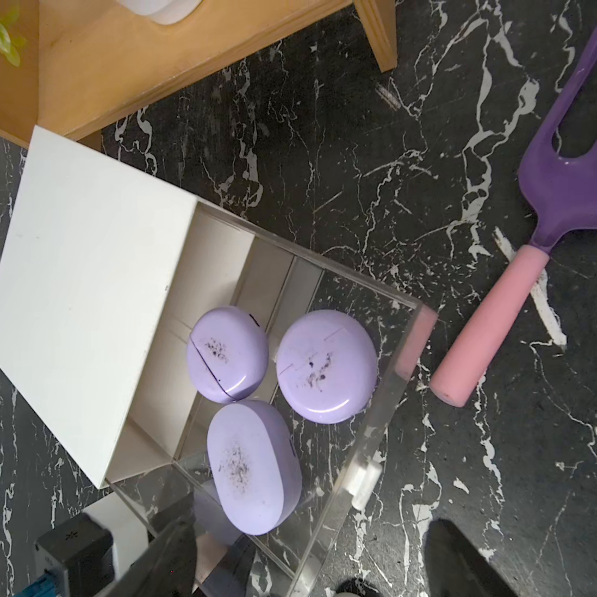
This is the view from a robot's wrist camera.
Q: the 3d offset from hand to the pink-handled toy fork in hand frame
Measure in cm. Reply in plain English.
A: To get to the pink-handled toy fork: 15.4 cm to the right, 5.9 cm up and 16.5 cm forward.
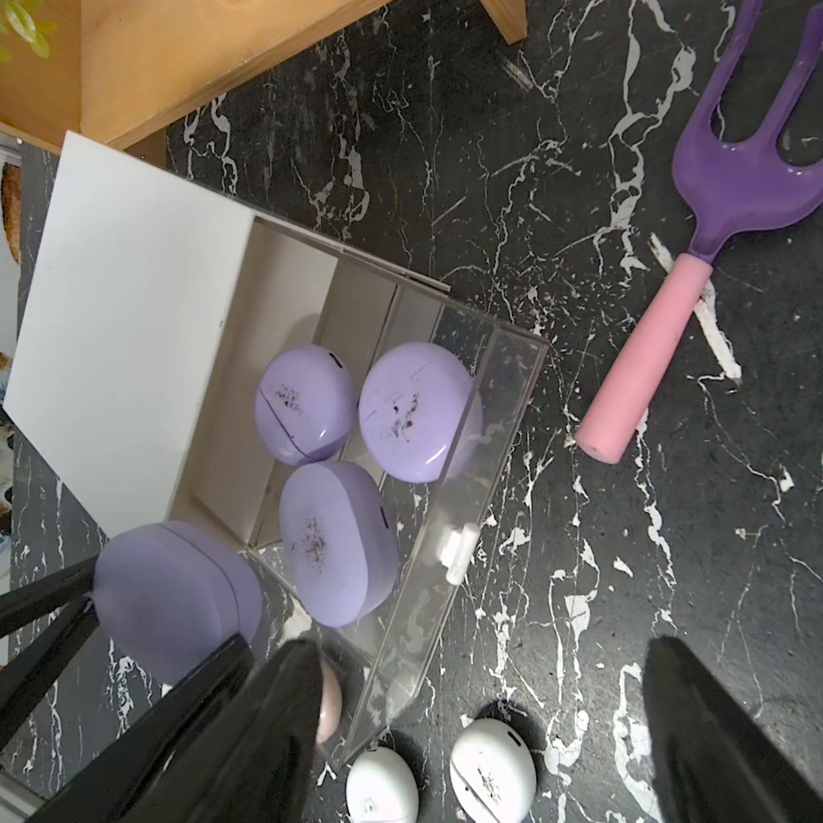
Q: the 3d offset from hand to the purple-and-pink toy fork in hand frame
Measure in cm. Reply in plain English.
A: To get to the purple-and-pink toy fork: 11.9 cm to the right, 5.2 cm up and 18.9 cm forward.
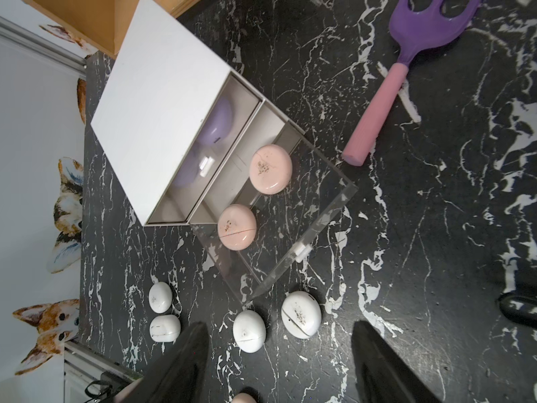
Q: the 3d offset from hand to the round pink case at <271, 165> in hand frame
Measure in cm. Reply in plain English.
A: To get to the round pink case at <271, 165>: 1.1 cm to the left, 1.7 cm up and 16.1 cm forward.
